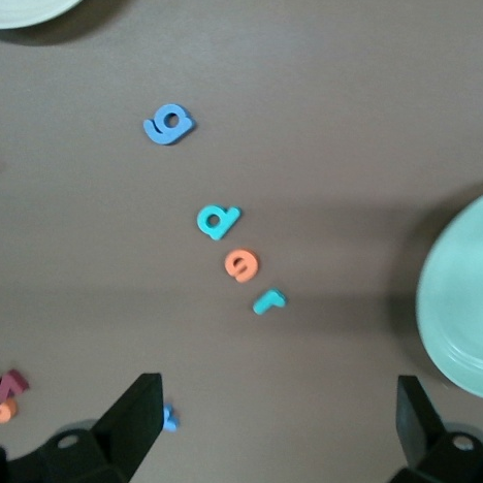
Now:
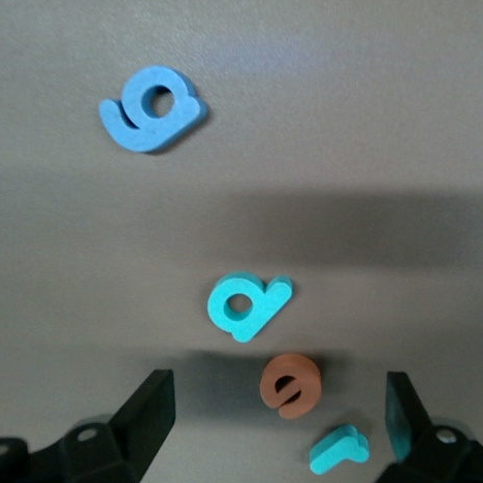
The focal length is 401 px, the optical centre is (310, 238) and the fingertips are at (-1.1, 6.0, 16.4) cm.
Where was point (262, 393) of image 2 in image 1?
[226, 267]
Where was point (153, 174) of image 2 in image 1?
[168, 155]
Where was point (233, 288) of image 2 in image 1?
[210, 211]
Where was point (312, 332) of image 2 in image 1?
[252, 237]
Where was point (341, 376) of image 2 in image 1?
[268, 260]
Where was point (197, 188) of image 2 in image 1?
[191, 161]
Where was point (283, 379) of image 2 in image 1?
[237, 259]
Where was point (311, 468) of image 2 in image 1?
[254, 310]
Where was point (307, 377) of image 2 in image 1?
[250, 258]
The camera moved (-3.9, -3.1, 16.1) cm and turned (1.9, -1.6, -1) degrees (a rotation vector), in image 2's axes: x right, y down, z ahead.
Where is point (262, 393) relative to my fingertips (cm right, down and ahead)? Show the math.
Same point in image 1: (226, 267)
Lens distortion: small
With the camera's turn undone = (226, 267) rotated by (-1.9, 1.6, 1) degrees = (237, 279)
Parallax in y = 279 − 393 = -114 px
Pixels from centre = 279 − 238 = 41 px
Depth = (focal length × move down − pixels from centre × move ahead) / parallax = (401 × (-3.1) − 41 × 16.1) / (-114) = (-1243.1 − 660.1) / (-114) = -1903.2 / (-114) = 16.7 cm
Right of the camera = (x − centre x) × depth / focal length = (262 − 310) × 16.7 / 401 = -2.0 cm
Down from the camera = (y − centre y) × depth / focal length = (393 − 238) × 16.7 / 401 = 6.5 cm
From the fingertips = (right, down, depth) − fingertips = (-2.0, 6.5, 16.7) − (-1.1, 6.0, 16.4) = (-0.9, 0.5, 0.3) cm
Would closing now pinch that exact spot? yes
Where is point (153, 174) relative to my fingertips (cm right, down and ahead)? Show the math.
Same point in image 1: (168, 155)
Lens distortion: small
With the camera's turn undone = (168, 155) rotated by (-1.9, 1.6, 1) degrees = (183, 167)
Parallax in x = 183 − 153 = 30 px
Pixels from centre = 183 − 310 = -127 px
Depth = (focal length × move right − pixels from centre × move ahead) / parallax = (401 × (-3.9) − (-127) × 16.1) / 30 = (-1563.9 − (-2044.7)) / 30 = 480.8 / 30 = 16.0 cm
Right of the camera = (x − centre x) × depth / focal length = (153 − 310) × 16.0 / 401 = -6.3 cm
Down from the camera = (y − centre y) × depth / focal length = (174 − 238) × 16.0 / 401 = -2.6 cm
From the fingertips = (right, down, depth) − fingertips = (-6.3, -2.6, 16.0) − (-1.1, 6.0, 16.4) = (-5.2, -8.6, -0.4) cm
Would closing now pinch that exact spot? no
